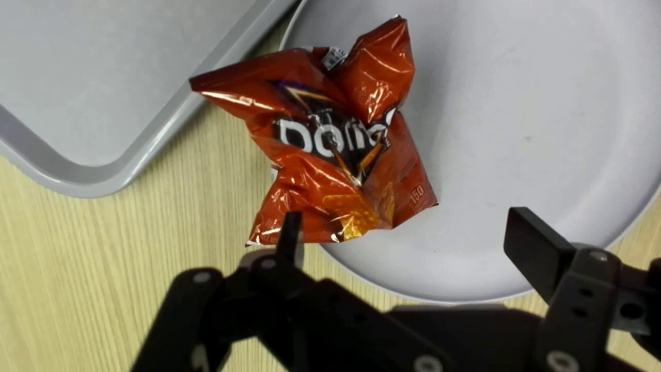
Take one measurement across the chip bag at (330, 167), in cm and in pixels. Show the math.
True size ≈ 10.7 cm
Edges: (297, 48), (351, 238)
Size in pixels = √((351 - 297)² + (238 - 48)²) = 198 px
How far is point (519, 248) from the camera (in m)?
0.147
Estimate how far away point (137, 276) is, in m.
0.316
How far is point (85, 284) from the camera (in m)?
0.322
